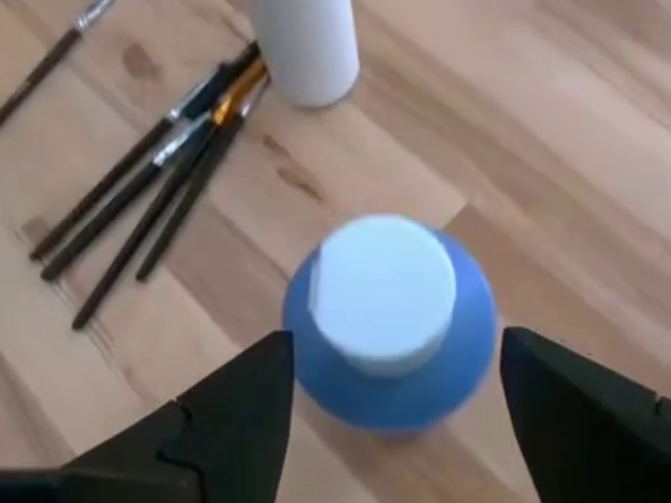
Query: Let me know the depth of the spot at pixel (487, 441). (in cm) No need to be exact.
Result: 24
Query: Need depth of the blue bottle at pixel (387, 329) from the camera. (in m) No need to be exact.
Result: 0.10
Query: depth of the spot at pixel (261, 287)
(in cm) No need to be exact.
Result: 28
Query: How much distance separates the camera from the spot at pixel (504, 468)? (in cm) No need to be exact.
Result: 23
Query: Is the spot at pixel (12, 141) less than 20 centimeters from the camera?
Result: No
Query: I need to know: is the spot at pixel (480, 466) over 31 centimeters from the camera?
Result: No
